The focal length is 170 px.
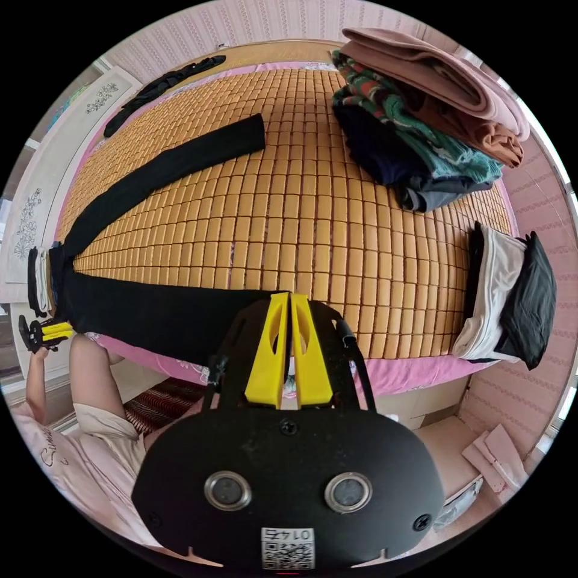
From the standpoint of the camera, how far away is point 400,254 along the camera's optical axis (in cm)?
26.9

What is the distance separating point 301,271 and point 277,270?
42 mm

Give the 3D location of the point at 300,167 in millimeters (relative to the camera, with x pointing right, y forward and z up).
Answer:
(22, 279, 250)

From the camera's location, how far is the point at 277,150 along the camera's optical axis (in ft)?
0.932

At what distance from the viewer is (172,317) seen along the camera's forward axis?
0.949ft

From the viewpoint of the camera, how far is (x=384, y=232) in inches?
10.58

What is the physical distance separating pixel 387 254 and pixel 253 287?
0.806 feet

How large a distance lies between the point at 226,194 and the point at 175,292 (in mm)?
217

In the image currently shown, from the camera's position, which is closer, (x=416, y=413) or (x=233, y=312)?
(x=233, y=312)

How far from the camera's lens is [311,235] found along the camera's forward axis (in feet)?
0.908

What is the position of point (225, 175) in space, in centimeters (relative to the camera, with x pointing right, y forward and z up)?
(-13.3, 28.6, 24.7)

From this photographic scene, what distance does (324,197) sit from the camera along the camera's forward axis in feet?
0.898

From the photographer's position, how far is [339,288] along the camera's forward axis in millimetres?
275

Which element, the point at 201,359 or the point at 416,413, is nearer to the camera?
the point at 201,359

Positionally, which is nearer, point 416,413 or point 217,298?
point 217,298

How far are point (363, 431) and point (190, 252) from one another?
35.3 cm

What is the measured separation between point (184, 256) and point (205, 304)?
4.31 inches

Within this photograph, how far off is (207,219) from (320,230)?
0.216 metres

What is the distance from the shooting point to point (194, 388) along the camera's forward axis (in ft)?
2.255

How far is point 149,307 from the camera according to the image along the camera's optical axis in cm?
29.4

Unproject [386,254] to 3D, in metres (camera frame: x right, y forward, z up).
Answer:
(0.174, 0.269, 0.071)
